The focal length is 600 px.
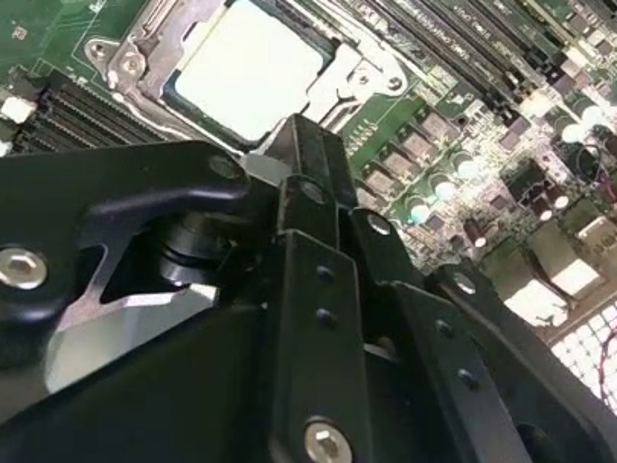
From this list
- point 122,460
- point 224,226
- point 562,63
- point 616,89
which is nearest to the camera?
point 122,460

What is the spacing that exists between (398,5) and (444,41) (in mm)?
23

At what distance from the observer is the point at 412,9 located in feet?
0.689

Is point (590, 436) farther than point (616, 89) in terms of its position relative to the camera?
No

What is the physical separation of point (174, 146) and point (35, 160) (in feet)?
0.092

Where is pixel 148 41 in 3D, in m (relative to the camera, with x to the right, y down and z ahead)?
(-0.057, -0.068, 0.207)

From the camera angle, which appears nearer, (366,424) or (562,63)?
(366,424)

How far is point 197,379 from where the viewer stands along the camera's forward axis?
73 mm

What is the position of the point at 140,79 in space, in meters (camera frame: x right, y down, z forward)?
(-0.061, -0.055, 0.213)

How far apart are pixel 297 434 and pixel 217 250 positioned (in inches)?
2.05

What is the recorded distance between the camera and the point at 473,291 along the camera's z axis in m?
0.120

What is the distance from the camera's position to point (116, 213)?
3.51 inches

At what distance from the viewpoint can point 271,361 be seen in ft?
0.244

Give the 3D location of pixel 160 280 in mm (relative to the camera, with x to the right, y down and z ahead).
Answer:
(-27, 9, 107)

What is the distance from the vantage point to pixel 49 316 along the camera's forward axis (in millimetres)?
68

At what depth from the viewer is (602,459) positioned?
89 mm

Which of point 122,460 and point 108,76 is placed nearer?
point 122,460

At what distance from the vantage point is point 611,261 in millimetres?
258

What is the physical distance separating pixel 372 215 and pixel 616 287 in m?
0.163

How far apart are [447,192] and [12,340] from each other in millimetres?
205

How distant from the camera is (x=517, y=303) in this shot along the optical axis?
259mm

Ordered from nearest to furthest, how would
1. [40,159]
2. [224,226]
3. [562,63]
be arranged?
[40,159], [224,226], [562,63]

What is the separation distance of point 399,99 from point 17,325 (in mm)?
191
